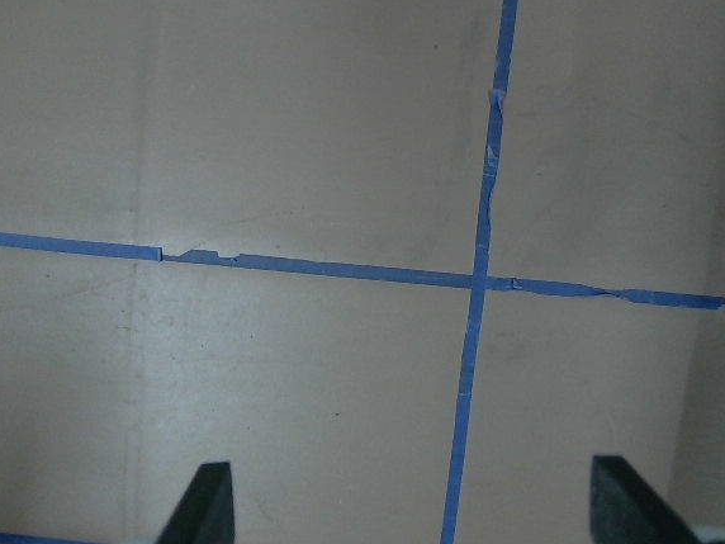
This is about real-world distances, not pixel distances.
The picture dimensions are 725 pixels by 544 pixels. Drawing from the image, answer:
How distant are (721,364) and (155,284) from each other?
1.385ft

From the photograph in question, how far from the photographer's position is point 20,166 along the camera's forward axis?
425mm

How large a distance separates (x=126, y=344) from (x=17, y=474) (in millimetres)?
141

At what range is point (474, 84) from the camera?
1.324 ft

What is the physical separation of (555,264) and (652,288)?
2.85 inches

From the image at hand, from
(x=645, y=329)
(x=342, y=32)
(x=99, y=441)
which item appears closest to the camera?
(x=342, y=32)

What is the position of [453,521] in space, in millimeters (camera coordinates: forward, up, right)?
(457, -193, 70)

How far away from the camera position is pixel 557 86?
402 mm

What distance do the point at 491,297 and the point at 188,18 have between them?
0.955ft

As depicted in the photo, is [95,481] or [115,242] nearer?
[115,242]

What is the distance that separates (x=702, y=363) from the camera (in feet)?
1.411

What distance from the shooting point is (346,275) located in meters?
0.429

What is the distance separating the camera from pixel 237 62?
407mm

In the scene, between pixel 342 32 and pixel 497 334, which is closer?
pixel 342 32

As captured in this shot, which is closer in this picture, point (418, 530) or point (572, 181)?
point (572, 181)

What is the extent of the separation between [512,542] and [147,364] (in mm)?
312

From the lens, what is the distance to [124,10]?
404 mm

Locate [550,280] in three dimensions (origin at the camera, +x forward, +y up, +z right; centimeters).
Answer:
(42.4, -0.6, 13.7)

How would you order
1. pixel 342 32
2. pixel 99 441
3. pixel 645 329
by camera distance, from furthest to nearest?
pixel 99 441, pixel 645 329, pixel 342 32

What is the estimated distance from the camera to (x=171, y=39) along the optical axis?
0.406 metres

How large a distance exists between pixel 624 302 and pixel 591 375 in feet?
0.195

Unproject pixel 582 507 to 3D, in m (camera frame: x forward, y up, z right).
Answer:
(0.452, -0.181, 0.169)

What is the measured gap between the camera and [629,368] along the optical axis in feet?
1.419
